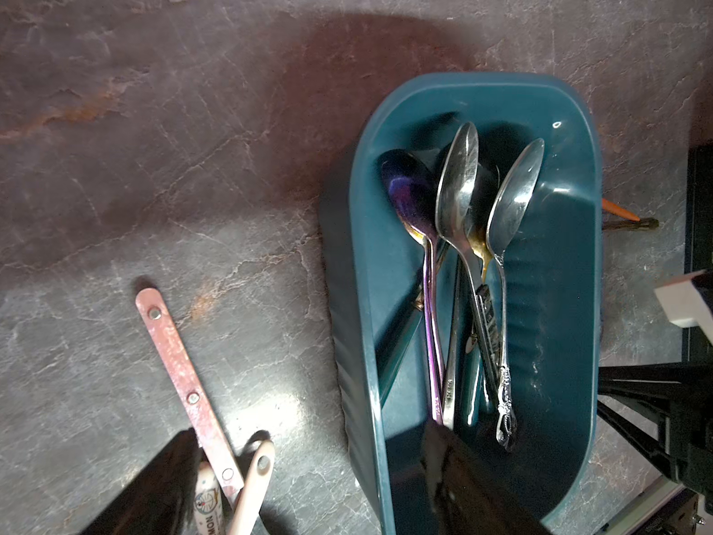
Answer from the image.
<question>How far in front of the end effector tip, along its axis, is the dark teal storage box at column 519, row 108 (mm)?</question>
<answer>About 123 mm, forward only.</answer>
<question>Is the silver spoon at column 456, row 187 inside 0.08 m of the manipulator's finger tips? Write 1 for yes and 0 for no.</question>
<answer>0</answer>
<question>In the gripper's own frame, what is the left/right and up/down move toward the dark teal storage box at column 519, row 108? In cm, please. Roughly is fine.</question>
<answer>Move 11 cm right and 9 cm up.</answer>
